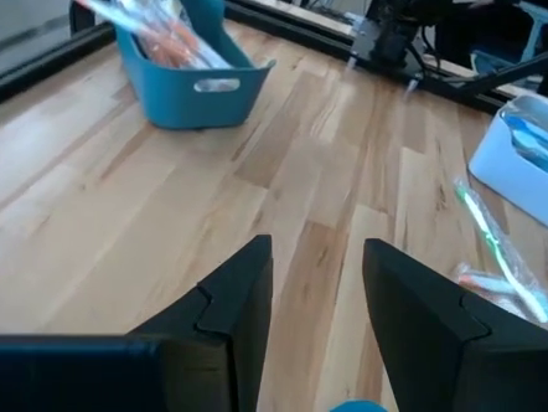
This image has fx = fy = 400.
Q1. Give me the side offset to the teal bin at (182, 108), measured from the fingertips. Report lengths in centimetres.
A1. Left by 11.3 cm

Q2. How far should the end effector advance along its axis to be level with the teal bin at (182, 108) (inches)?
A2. About 12.5 in

